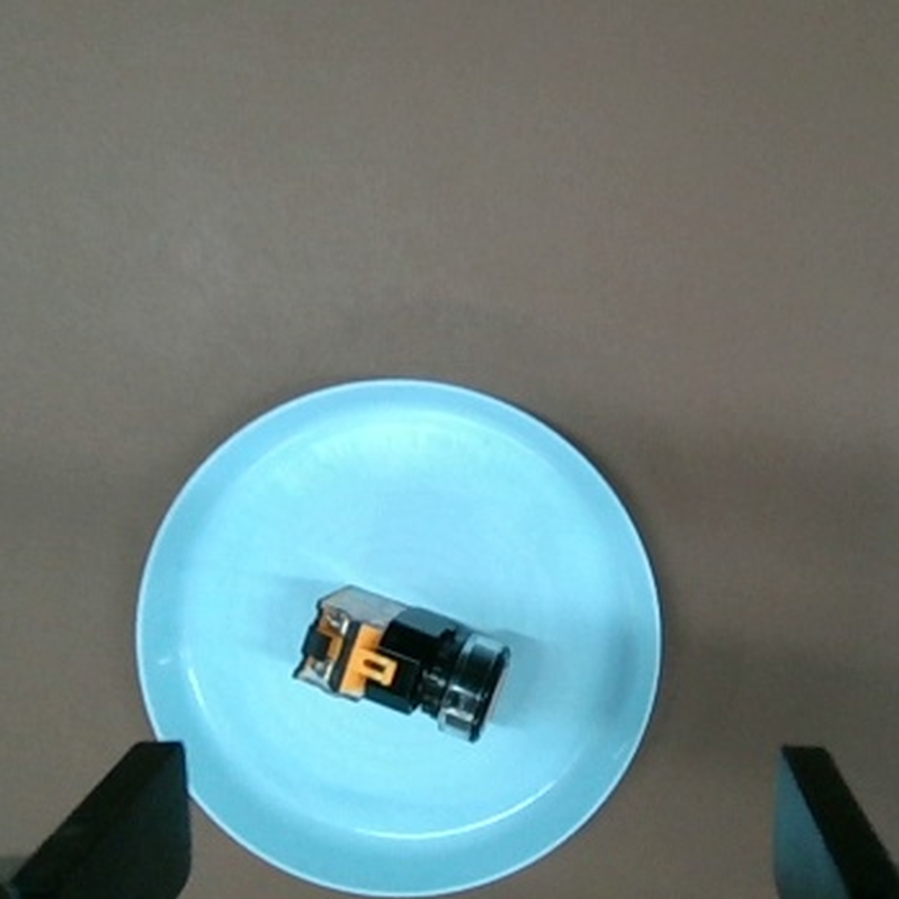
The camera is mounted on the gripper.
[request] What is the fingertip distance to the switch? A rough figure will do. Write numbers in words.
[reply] Seventeen centimetres.
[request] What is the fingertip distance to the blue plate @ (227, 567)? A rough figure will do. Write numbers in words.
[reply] Twenty-three centimetres.
